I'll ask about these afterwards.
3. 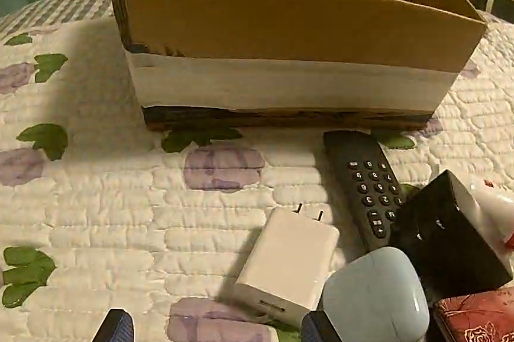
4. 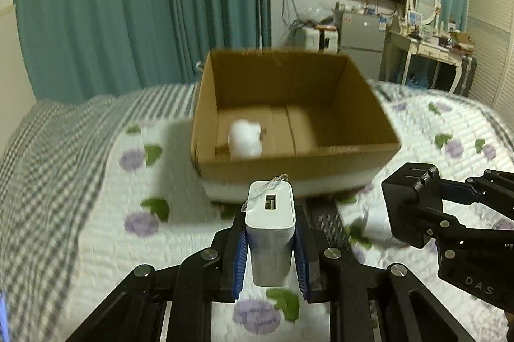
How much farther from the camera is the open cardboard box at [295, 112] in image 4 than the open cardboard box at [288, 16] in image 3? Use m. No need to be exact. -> 0.22 m
